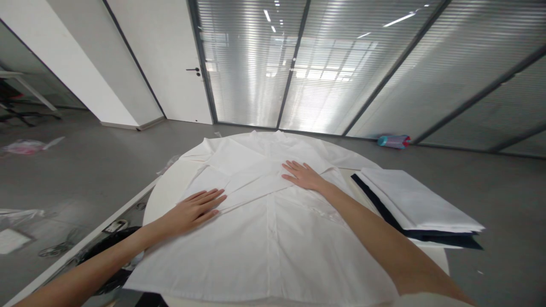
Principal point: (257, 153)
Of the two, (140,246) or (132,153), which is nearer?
(140,246)

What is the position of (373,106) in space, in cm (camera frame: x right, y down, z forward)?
(187.6, -101.5, 218.1)

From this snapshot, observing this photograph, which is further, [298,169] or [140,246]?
[298,169]

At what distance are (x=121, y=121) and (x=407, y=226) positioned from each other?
10.058ft

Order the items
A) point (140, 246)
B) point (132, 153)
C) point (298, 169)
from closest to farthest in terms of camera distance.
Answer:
1. point (140, 246)
2. point (298, 169)
3. point (132, 153)

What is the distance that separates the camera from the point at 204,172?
1.514ft

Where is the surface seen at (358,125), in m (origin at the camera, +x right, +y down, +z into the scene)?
(1.667, -0.610, 2.217)

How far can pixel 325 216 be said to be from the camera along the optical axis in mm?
344

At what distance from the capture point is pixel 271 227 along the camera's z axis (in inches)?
12.39

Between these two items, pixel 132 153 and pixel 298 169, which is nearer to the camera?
pixel 298 169

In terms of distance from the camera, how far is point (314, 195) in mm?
396

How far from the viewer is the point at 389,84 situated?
2172mm

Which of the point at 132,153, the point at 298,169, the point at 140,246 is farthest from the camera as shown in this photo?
the point at 132,153

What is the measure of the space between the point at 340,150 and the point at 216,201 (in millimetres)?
585

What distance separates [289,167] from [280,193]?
139 millimetres

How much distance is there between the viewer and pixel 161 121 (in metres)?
2.417

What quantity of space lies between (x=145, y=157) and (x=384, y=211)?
2247 millimetres

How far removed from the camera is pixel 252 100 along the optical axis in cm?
388.6

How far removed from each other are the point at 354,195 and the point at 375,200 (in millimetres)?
59

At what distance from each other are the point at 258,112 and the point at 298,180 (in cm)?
494.2

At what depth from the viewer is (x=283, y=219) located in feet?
1.091

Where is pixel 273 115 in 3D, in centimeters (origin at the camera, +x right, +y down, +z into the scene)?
(37.3, -115.2, 305.1)

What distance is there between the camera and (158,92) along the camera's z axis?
80.99 inches
